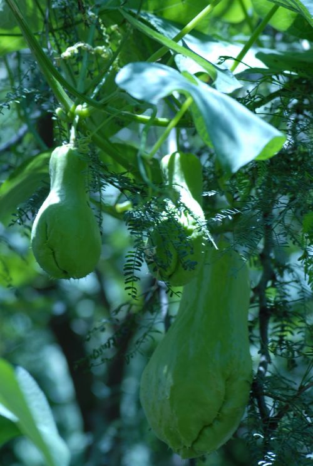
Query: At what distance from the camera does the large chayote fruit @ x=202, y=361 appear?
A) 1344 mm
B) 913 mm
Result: B)
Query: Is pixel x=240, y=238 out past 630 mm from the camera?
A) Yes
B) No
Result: A)
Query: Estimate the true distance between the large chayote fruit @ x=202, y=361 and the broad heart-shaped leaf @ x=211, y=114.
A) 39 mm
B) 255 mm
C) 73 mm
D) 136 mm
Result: B)
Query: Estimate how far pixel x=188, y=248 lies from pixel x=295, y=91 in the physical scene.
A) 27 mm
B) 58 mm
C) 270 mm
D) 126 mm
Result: C)
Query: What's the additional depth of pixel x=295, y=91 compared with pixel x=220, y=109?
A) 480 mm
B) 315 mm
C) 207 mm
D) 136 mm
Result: B)
